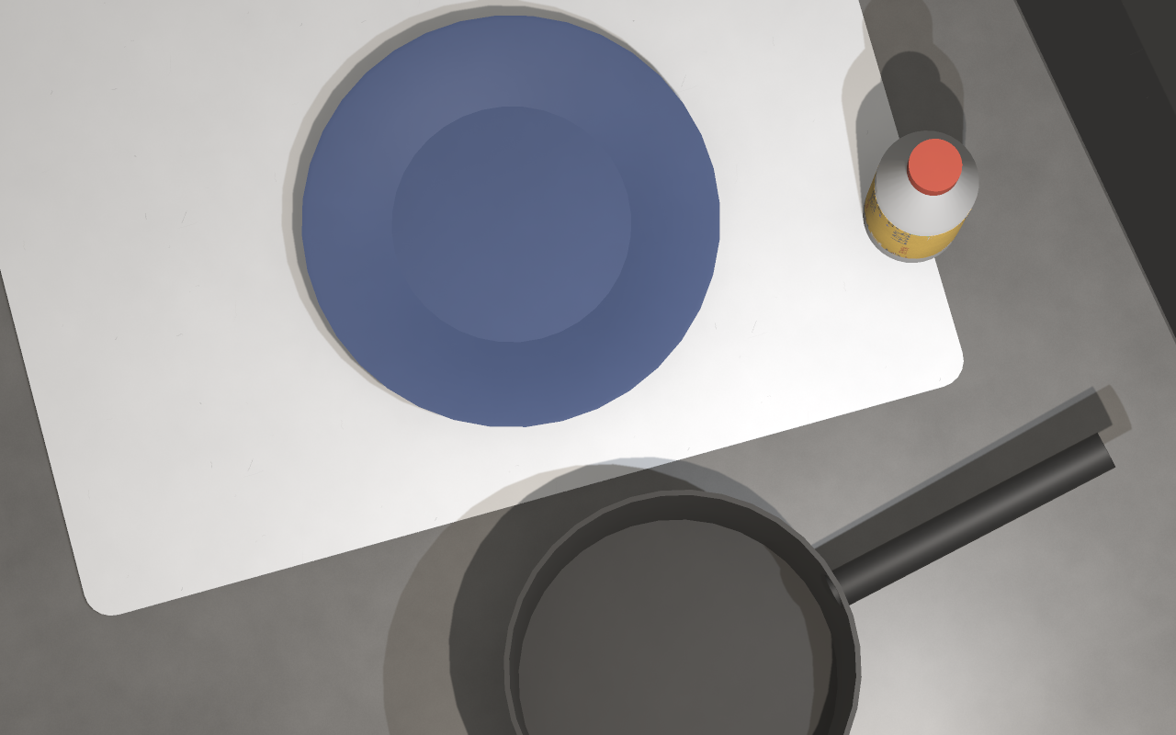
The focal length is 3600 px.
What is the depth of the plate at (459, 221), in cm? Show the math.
True size: about 24.8 cm
Edges: (302, 221), (718, 221)
Apparent size = 718 - 302 = 416 px
Depth = focal length * true size / apparent size = 3600 * 24.8 / 416 = 214.6 cm
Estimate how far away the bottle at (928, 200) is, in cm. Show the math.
True size: about 5.7 cm
Edges: (875, 174), (965, 219)
Apparent size = sqrt((965 - 875)^2 + (219 - 174)^2) = 101 px
Depth = focal length * true size / apparent size = 3600 * 5.7 / 101 = 203.2 cm
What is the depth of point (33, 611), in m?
2.129
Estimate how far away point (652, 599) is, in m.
2.125
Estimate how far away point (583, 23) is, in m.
2.176
